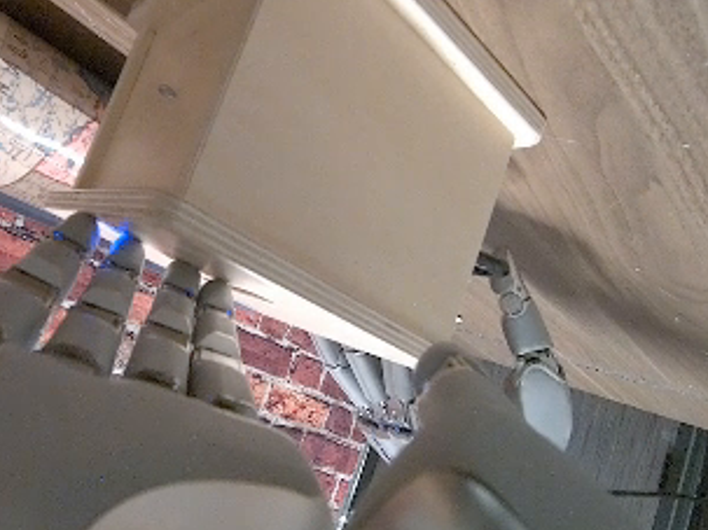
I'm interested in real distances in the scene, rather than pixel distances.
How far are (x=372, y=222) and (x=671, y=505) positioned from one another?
2.082 m

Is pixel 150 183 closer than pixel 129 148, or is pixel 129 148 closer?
pixel 150 183

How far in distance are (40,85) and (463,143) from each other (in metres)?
0.237

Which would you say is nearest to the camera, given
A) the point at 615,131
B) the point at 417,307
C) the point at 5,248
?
the point at 417,307

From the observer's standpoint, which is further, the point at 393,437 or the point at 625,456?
the point at 625,456

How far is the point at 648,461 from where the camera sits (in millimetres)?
1969

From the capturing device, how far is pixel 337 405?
1.267 metres

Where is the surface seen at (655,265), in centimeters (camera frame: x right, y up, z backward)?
(16.6, 0.1, -35.2)

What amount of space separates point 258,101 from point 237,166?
0.057 ft

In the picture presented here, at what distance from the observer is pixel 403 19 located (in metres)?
0.168

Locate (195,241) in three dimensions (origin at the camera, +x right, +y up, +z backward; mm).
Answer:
(-40, 5, -123)

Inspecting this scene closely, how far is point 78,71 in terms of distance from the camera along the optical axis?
30.2cm

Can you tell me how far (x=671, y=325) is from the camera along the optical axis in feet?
1.499

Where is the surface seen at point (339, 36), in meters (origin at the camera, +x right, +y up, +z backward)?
(-0.005, 0.061, -0.151)

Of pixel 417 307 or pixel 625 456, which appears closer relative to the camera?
pixel 417 307

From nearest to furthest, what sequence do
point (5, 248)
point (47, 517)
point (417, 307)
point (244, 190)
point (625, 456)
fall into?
point (47, 517), point (244, 190), point (417, 307), point (5, 248), point (625, 456)

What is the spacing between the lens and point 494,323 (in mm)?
683

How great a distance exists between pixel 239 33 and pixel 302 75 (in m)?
0.020

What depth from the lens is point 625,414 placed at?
203.9 cm

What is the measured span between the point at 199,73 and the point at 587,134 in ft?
0.550

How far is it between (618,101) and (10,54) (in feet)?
0.965

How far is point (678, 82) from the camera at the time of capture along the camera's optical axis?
19.8 cm

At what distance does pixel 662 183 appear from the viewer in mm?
261
